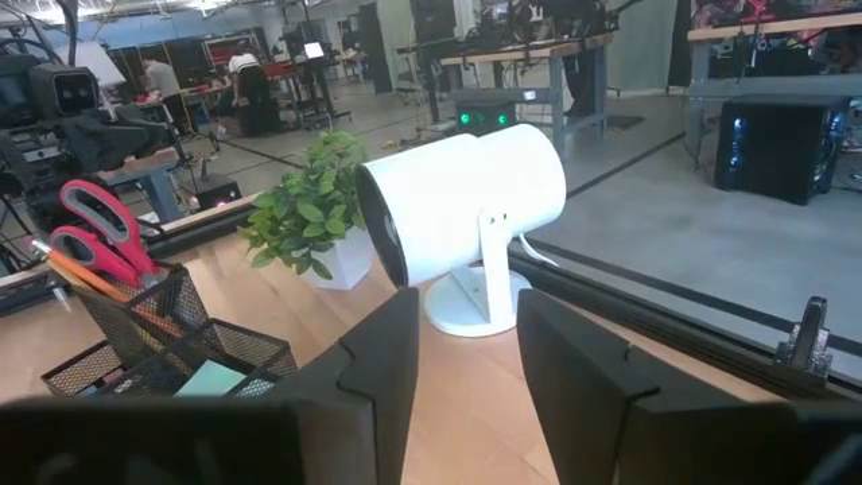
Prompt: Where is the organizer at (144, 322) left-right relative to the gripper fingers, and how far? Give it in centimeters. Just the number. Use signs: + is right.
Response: -24.1

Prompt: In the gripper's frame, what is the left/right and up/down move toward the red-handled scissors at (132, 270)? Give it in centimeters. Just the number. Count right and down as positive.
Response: (-27.8, 10.4)

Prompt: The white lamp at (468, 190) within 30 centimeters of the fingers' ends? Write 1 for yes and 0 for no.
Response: 1

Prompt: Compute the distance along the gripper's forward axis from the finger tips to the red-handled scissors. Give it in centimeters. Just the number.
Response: 25.8

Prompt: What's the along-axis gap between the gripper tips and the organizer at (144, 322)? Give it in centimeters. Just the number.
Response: 20.8

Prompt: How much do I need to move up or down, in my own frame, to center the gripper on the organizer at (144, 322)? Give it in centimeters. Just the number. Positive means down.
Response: 12.8

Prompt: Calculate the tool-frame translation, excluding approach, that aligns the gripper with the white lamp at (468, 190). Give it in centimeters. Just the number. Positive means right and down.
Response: (1.8, 2.3)

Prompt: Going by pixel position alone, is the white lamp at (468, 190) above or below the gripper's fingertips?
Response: above

